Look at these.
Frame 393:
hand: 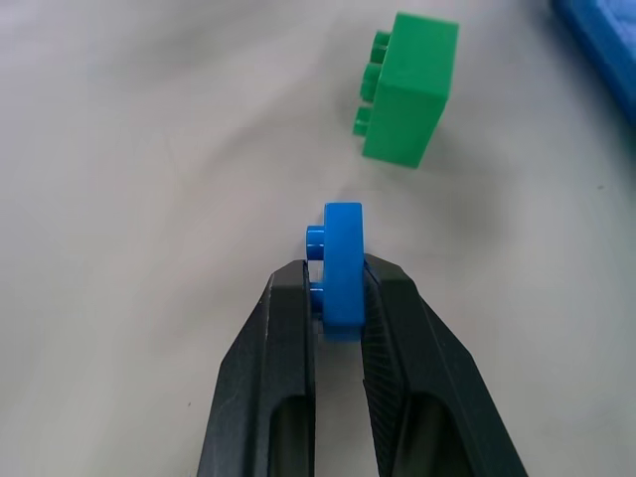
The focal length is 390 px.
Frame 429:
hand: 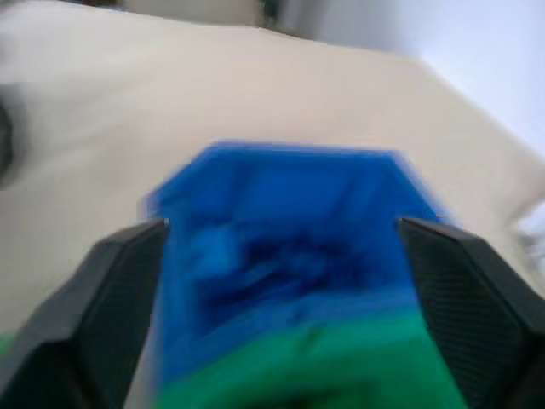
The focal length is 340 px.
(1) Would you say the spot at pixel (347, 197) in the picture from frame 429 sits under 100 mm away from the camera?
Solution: nope
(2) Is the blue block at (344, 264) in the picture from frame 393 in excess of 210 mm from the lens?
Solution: nope
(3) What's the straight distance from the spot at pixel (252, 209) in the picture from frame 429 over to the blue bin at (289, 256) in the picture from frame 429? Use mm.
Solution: Approximately 43 mm.
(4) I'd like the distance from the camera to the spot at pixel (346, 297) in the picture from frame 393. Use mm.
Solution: Somewhere near 84 mm.
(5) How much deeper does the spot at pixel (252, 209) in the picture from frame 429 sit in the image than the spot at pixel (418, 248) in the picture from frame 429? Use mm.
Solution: The spot at pixel (252, 209) in the picture from frame 429 is farther by 147 mm.
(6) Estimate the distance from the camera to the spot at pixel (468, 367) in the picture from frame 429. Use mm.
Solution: The spot at pixel (468, 367) in the picture from frame 429 sits about 69 mm away.
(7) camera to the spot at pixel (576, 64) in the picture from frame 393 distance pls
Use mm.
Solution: Depth: 157 mm.
